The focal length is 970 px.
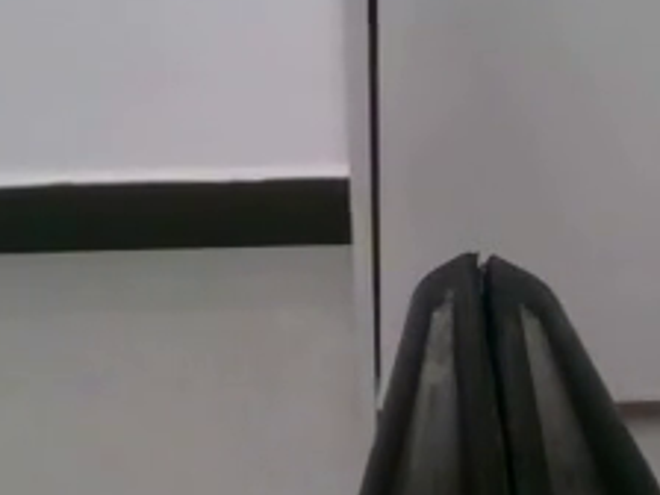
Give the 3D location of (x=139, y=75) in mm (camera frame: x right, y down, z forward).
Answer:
(-146, -131, 762)

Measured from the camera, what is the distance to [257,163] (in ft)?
2.689

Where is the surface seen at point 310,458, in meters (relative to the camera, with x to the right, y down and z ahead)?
(-0.016, 0.163, 0.732)

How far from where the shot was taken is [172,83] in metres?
0.768

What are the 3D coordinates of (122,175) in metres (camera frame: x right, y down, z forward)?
(-0.174, -0.059, 0.825)

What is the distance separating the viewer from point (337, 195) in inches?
32.50

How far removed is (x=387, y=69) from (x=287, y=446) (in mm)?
409

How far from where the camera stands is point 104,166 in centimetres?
81.9

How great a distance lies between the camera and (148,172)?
2.700ft

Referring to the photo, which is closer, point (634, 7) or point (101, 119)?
point (634, 7)

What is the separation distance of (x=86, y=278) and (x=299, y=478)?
269mm

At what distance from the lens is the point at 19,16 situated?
729 mm

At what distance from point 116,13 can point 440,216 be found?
1.207ft

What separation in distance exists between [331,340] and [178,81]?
0.239 m

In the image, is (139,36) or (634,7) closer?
(634,7)

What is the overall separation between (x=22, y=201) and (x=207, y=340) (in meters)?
0.197

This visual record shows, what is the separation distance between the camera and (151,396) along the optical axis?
774mm

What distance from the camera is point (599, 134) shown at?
43.3 cm

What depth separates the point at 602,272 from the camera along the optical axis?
1.637 ft

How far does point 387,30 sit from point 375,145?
0.059 m
